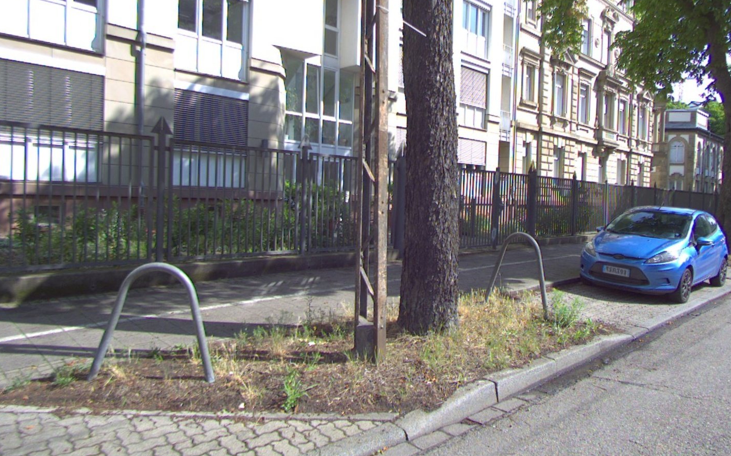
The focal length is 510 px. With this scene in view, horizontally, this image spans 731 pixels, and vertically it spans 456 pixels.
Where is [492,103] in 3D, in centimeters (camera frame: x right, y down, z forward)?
(566, -540, 2257)

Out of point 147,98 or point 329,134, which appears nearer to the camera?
point 147,98

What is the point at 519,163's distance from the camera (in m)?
24.6

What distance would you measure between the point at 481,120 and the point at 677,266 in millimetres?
15644

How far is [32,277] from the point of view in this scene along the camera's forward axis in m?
6.18

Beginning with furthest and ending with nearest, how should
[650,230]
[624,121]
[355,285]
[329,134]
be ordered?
[624,121]
[329,134]
[650,230]
[355,285]

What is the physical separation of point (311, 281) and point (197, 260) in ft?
5.71

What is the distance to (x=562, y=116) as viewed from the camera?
27.0 meters

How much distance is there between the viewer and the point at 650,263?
7.92 metres

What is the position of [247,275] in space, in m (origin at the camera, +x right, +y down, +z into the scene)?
(-1.84, 0.70, 8.06)

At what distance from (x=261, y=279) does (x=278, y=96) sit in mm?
8659

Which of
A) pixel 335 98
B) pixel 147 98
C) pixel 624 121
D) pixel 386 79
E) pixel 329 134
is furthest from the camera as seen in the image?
pixel 624 121

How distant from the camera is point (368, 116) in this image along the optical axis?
4.30 m

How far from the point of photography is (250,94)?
47.7 ft

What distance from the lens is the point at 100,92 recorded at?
11977mm

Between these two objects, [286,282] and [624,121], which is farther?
[624,121]

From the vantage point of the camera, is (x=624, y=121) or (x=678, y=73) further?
(x=624, y=121)

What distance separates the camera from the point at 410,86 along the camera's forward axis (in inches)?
187

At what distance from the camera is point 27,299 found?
612 centimetres

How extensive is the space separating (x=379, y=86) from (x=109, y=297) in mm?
4457

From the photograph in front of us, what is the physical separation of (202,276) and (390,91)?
15.3ft

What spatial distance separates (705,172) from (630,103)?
19731 millimetres

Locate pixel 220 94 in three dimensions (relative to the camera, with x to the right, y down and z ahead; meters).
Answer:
(-3.99, -3.54, 14.06)
